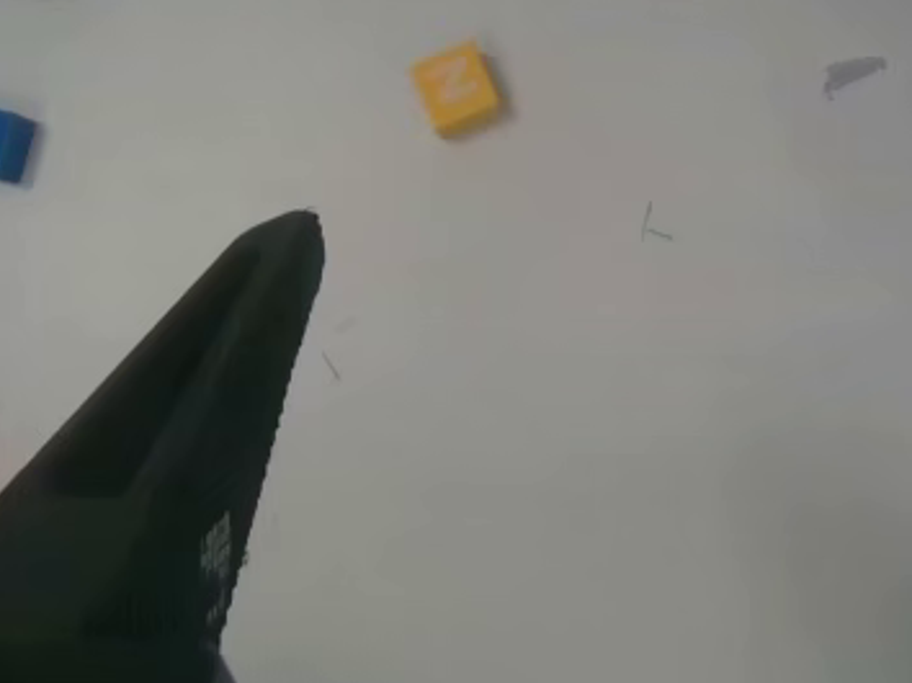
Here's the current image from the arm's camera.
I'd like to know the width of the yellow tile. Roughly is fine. 29 millimetres.
